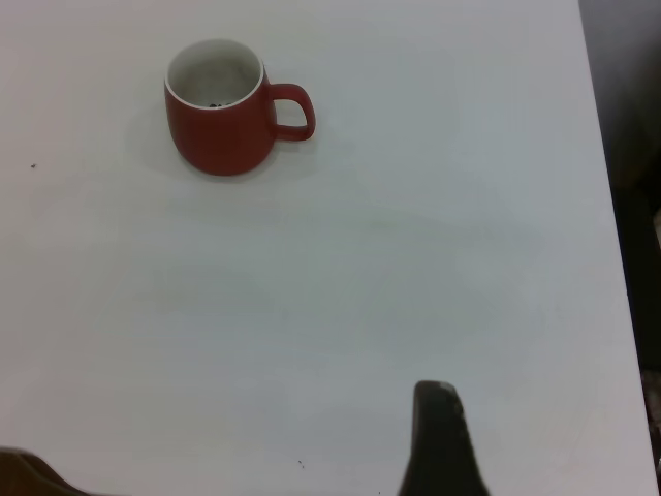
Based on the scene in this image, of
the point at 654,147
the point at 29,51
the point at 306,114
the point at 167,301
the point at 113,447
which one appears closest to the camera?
the point at 113,447

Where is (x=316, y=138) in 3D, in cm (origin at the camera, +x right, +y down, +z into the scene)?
(-0.8, -10.8, 59.0)

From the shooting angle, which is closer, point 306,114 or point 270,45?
point 306,114

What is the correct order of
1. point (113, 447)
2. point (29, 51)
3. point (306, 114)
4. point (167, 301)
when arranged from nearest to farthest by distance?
1. point (113, 447)
2. point (167, 301)
3. point (306, 114)
4. point (29, 51)

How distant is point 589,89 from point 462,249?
23.5cm

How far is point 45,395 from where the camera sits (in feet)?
1.533

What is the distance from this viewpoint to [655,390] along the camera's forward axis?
915 mm

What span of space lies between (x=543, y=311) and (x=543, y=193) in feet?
0.383

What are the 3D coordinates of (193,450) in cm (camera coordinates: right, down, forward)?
(-9.4, 14.1, 45.2)

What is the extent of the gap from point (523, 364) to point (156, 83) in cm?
42.4

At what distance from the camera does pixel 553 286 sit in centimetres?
52.3

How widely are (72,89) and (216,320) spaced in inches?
11.19

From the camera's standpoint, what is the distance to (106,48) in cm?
63.6

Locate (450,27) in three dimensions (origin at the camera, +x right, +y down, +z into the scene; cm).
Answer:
(13.2, -23.8, 66.6)

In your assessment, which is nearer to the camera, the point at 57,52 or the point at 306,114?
the point at 306,114

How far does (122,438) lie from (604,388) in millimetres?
360

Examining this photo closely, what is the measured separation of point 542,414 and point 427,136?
0.270 m

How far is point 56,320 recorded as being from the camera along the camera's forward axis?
49.5 cm

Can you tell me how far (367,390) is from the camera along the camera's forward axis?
18.74 inches

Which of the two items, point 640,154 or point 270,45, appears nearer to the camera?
point 270,45

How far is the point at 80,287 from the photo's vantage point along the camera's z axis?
1.672ft

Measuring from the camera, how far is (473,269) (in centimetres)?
52.9

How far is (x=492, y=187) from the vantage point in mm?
569
